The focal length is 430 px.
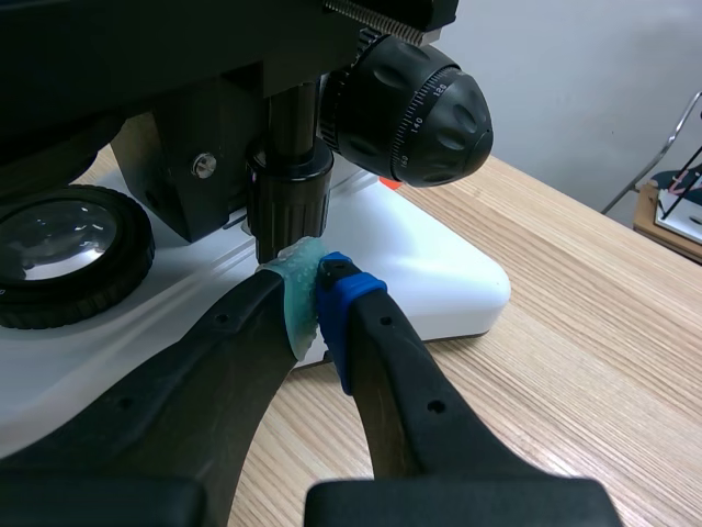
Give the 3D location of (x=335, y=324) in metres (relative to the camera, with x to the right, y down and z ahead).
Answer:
(-0.006, 0.016, 0.108)

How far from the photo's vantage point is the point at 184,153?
148mm

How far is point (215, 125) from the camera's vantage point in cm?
15.0

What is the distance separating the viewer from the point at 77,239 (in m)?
0.158

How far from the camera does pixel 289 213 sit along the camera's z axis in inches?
5.26

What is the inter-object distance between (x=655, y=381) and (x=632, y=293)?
72 millimetres

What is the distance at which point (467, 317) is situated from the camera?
230 millimetres

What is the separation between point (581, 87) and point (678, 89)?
0.206m

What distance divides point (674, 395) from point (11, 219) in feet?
1.125

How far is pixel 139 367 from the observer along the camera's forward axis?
0.243 feet

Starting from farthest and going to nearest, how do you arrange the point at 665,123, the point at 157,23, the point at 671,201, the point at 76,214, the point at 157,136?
1. the point at 665,123
2. the point at 671,201
3. the point at 76,214
4. the point at 157,136
5. the point at 157,23

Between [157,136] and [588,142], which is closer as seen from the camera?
[157,136]

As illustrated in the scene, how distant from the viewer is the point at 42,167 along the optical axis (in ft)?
0.246

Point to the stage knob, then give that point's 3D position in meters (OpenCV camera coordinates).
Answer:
(287,202), at (-0.021, -0.018, 0.130)

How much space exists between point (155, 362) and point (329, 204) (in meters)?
0.156

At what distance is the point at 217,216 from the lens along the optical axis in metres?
0.182

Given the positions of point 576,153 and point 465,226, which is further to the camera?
point 576,153

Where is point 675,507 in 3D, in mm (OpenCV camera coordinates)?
(156, 121, 208)
